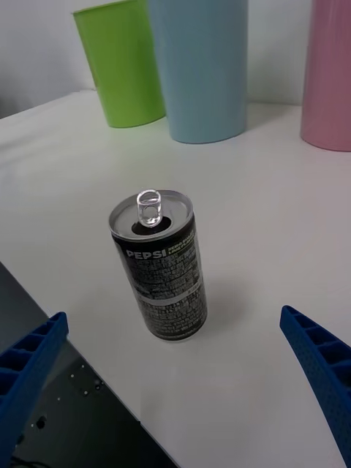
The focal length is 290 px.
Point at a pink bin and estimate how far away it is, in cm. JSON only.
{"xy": [327, 99], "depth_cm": 38.6}
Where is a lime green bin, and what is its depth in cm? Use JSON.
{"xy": [118, 47], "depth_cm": 55.3}
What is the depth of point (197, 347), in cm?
21.3
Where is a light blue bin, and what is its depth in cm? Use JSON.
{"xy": [201, 59], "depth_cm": 42.8}
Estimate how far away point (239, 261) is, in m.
0.274
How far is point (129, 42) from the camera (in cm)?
55.2
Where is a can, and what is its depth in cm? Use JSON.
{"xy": [157, 244], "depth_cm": 15.8}
